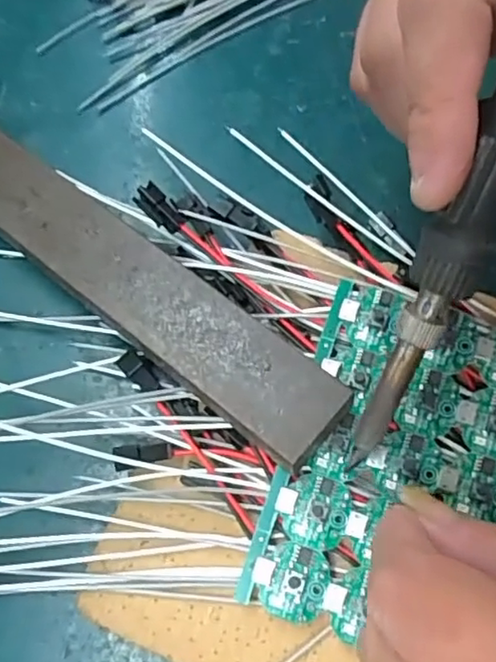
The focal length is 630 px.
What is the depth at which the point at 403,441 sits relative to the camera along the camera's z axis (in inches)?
7.68

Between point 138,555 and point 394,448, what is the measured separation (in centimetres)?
8.8

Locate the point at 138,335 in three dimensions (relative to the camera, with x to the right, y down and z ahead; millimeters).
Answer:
(-35, 2, 201)

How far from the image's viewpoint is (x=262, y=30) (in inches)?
11.12

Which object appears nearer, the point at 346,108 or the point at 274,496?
the point at 274,496

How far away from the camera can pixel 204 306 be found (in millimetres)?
203

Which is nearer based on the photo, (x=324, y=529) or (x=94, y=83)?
(x=324, y=529)

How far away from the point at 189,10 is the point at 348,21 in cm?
7.0

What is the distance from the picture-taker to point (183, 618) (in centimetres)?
19.2

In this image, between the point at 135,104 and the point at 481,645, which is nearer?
the point at 481,645

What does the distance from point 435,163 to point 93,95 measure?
0.585 ft

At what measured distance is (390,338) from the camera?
8.08 inches

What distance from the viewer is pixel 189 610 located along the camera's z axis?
0.193 metres

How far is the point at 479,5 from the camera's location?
0.130 metres

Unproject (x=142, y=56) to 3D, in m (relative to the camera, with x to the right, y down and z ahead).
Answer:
(-0.046, -0.119, 0.280)

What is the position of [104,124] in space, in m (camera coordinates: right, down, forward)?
(-0.059, -0.085, 0.267)

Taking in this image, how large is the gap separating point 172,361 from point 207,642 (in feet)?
0.284

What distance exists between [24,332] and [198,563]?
105 mm

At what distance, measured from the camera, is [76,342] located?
0.740 ft

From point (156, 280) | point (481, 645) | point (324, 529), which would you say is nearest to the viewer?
point (481, 645)

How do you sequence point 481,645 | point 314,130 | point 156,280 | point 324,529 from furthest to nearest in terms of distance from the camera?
point 314,130, point 156,280, point 324,529, point 481,645

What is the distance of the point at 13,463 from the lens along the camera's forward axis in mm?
205
